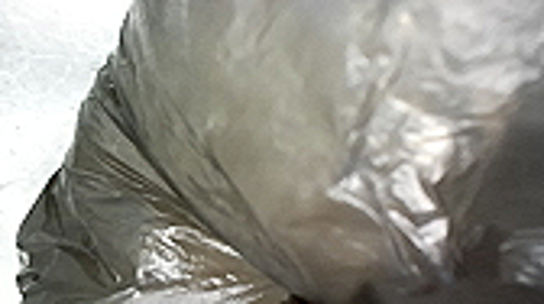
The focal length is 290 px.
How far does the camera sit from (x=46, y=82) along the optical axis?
1.592ft

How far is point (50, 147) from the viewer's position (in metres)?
0.495

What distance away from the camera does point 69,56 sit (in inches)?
19.61

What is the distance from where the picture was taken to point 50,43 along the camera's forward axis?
0.483 meters

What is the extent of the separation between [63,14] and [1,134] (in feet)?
0.716

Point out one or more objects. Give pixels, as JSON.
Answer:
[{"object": "trash bag", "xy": [238, 134]}]

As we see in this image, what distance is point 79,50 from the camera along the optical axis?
505 mm

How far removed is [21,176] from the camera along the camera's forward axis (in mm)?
483

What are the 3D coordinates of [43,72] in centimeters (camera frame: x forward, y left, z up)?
(48.2, 37.5, 13.1)

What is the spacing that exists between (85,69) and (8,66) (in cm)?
10.3

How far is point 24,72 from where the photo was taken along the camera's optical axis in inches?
18.46

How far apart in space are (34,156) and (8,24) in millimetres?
209

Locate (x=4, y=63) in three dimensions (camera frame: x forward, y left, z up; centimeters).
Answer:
(45.6, 41.5, 13.9)

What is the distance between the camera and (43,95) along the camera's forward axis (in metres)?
0.484
